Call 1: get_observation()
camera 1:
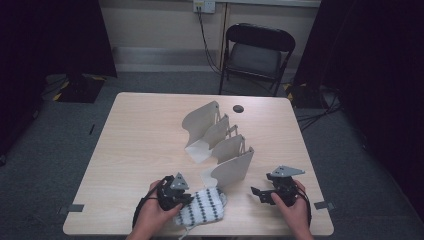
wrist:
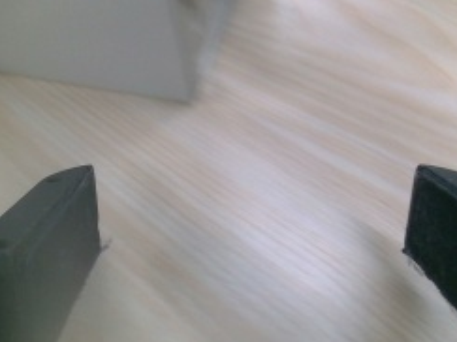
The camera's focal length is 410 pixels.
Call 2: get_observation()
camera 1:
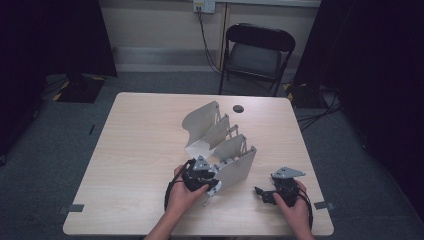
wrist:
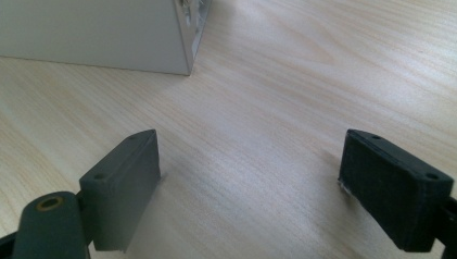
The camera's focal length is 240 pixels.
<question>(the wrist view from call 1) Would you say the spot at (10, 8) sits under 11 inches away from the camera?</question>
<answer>yes</answer>
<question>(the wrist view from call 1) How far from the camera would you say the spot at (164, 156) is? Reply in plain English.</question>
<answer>5 inches.</answer>
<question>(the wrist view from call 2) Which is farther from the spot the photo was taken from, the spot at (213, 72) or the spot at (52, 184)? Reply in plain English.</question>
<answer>The more distant is the spot at (213, 72).</answer>
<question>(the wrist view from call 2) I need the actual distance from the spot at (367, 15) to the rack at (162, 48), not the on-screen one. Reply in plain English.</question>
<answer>roughly 5 inches</answer>
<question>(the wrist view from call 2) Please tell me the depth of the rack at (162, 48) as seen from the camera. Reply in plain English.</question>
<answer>5 inches.</answer>
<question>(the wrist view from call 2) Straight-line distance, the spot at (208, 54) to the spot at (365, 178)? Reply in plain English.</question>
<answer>Close to 4 inches.</answer>
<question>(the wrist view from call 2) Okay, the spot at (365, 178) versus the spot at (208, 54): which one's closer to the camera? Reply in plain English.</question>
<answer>The nearer one is the spot at (365, 178).</answer>
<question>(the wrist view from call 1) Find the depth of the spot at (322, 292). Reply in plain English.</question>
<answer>About 4 inches from the camera.</answer>
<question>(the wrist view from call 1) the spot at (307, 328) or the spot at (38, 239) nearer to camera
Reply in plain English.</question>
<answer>The spot at (38, 239), I think.</answer>
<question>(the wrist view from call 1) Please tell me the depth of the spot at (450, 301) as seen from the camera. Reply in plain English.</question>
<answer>It's 3 inches away.</answer>
